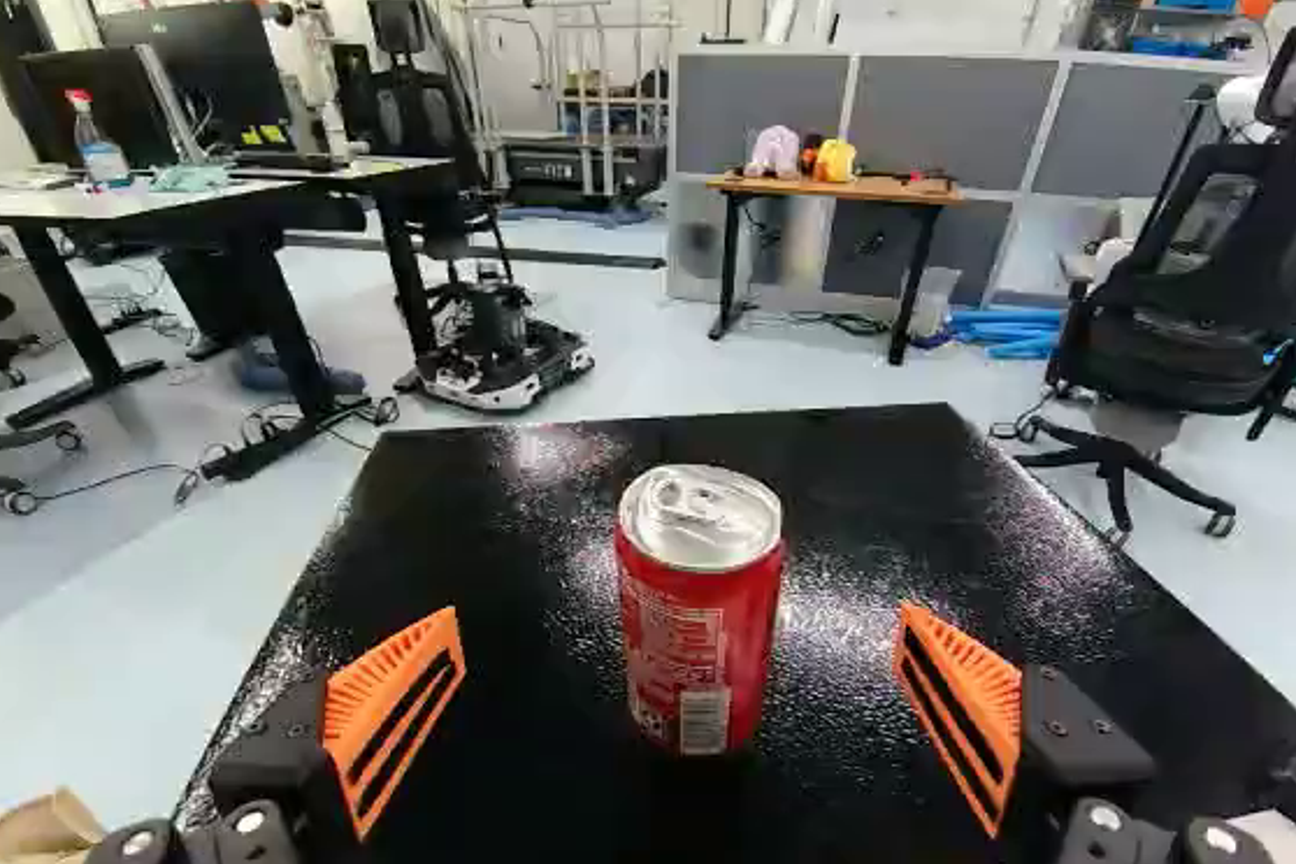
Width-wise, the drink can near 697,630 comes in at 5.2 centimetres.
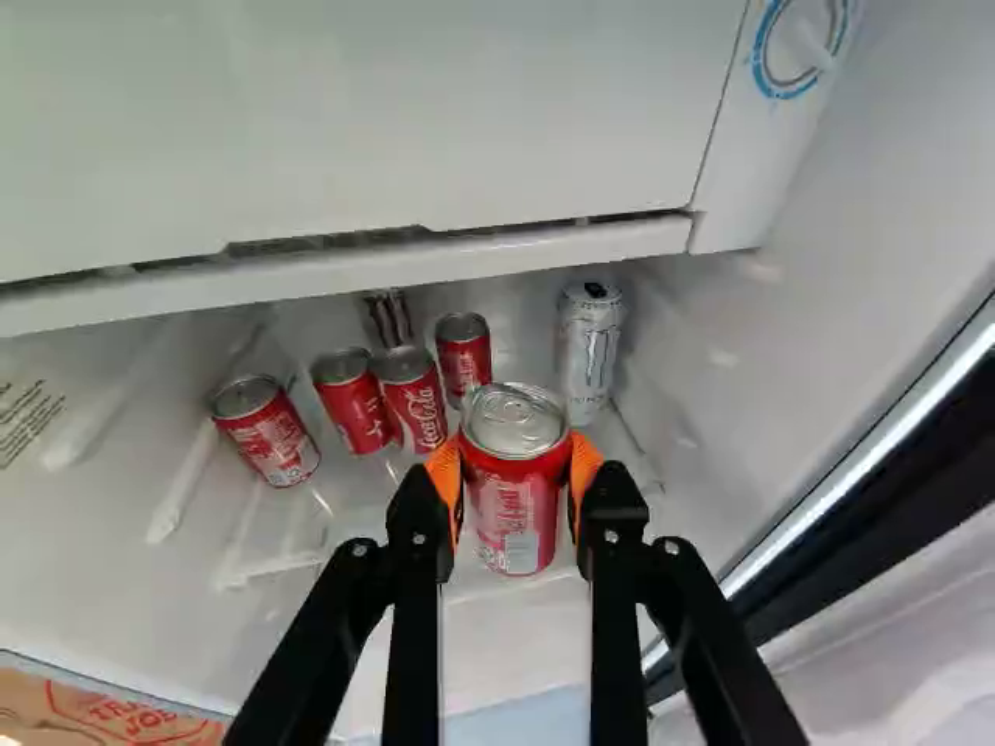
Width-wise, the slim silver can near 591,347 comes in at 4.9 centimetres.
